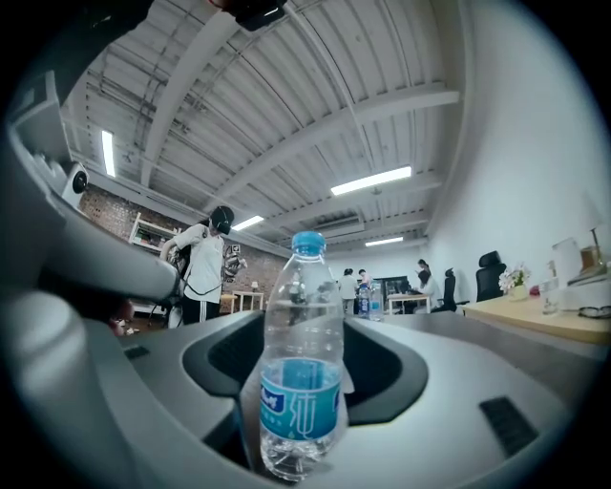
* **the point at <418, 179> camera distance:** 2.4 m
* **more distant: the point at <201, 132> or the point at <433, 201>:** The point at <433, 201>
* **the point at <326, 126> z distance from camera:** 1.5 m
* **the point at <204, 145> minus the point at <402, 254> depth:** -2.7 m
